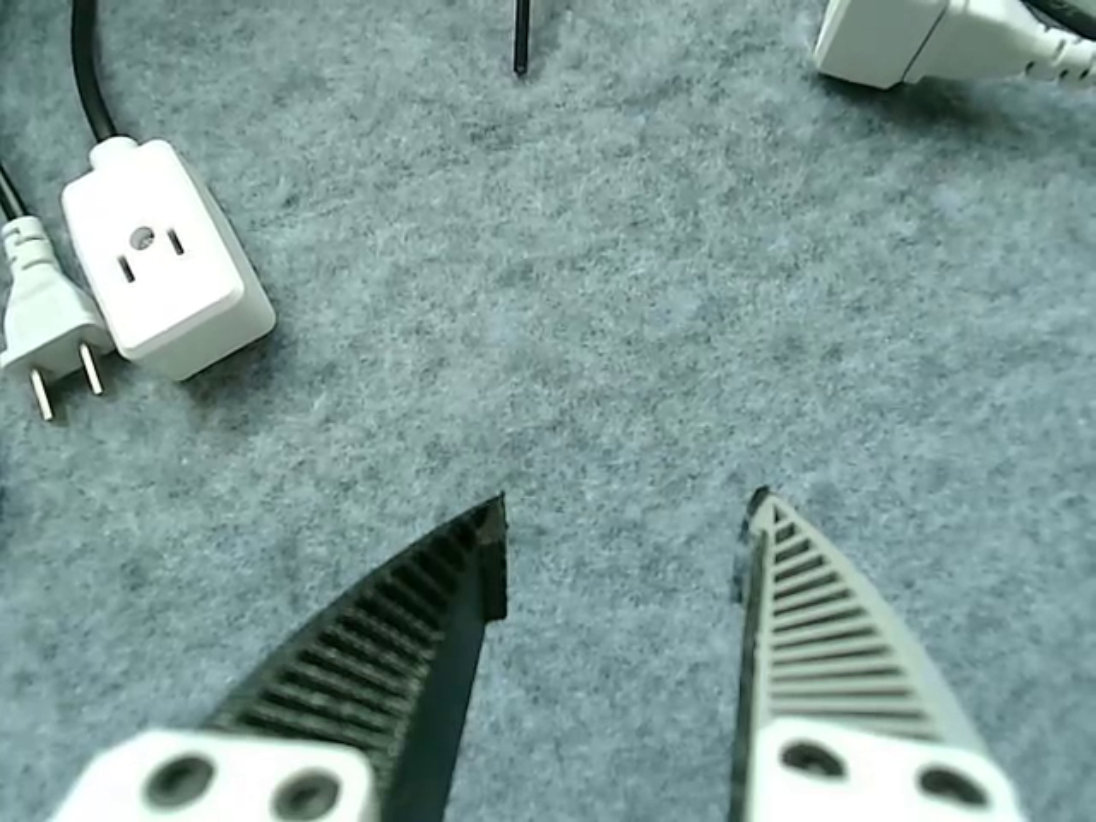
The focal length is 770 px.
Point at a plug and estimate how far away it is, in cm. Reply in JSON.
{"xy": [180, 295], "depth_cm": 16.3}
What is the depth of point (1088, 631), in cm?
15.5
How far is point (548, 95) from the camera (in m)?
0.191
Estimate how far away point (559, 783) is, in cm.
15.5
